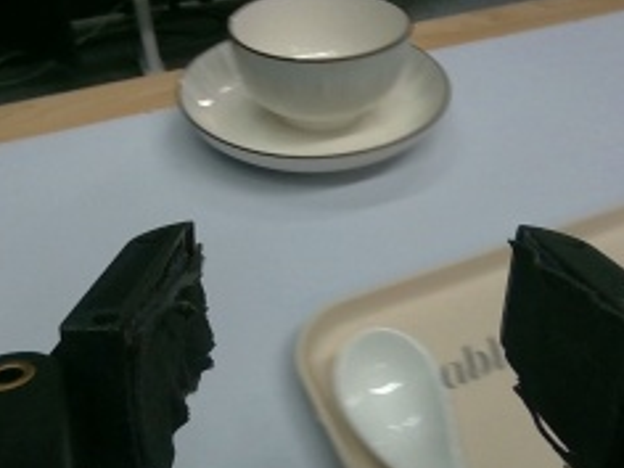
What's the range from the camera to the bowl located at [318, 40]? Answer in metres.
0.407

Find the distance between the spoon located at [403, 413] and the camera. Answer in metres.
0.237

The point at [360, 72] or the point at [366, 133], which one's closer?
point at [360, 72]

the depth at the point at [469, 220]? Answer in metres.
0.333

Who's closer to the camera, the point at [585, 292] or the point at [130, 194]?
point at [585, 292]

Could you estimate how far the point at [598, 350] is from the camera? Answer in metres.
0.078

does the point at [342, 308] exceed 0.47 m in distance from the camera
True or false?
false

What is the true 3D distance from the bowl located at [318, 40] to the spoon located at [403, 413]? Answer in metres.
0.273

